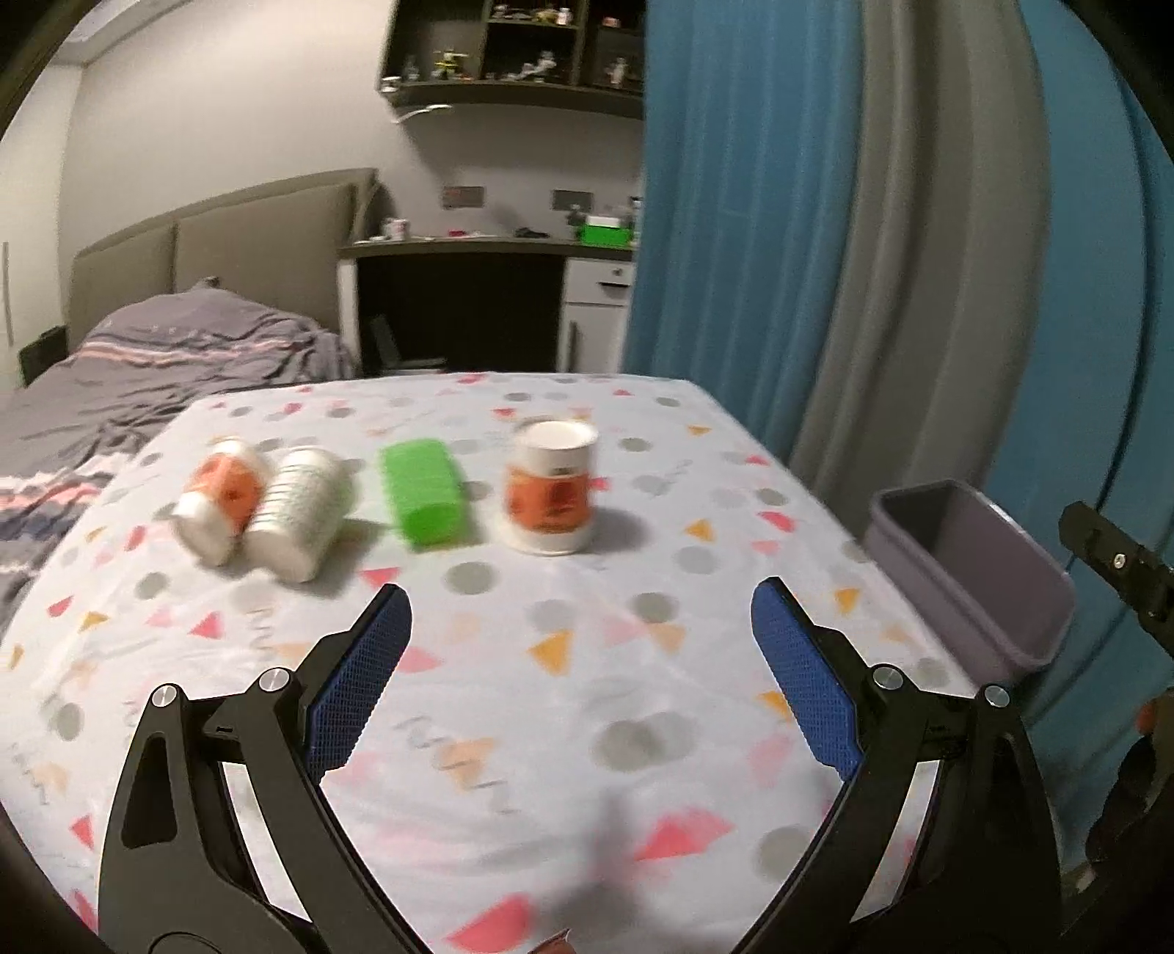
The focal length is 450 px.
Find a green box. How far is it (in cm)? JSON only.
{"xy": [425, 494], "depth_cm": 30.1}
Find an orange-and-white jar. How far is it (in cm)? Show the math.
Location: (549, 487)
Edges: (545, 554), (553, 418)
Apparent size = √((553 − 545)² + (554 − 418)²) = 136 px
True size ≈ 9.4 cm
Distance = focal length × true size / apparent size = 450 × 9.4 / 136 = 31.1 cm
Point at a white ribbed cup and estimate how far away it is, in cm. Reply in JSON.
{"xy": [299, 515], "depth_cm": 23.9}
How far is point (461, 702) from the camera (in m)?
0.201
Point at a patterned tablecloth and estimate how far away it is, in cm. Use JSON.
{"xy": [556, 704], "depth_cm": 20.7}
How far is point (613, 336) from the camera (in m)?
1.418
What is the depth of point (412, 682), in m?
0.205
